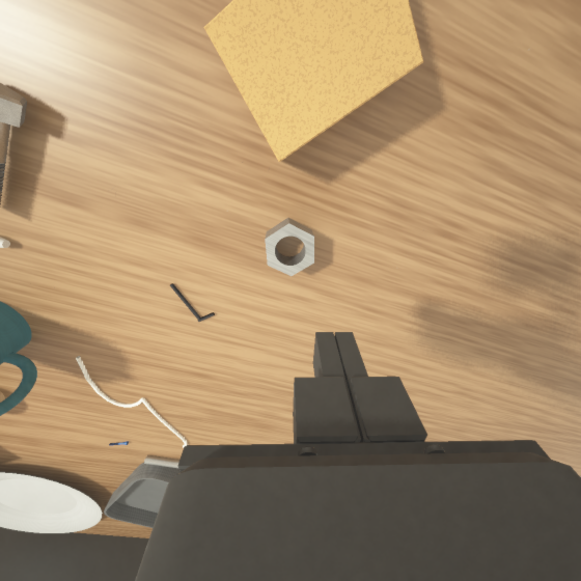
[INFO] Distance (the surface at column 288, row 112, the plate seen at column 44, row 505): 27.7 inches.
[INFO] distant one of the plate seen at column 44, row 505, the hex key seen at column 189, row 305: The plate.
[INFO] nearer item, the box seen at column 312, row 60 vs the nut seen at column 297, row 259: The box.
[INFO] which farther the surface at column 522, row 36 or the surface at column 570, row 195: The surface at column 570, row 195.
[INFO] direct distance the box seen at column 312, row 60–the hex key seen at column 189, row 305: 8.1 inches.
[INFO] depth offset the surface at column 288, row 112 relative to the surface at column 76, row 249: -2.9 inches.
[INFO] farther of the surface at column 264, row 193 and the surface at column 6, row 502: The surface at column 6, row 502.
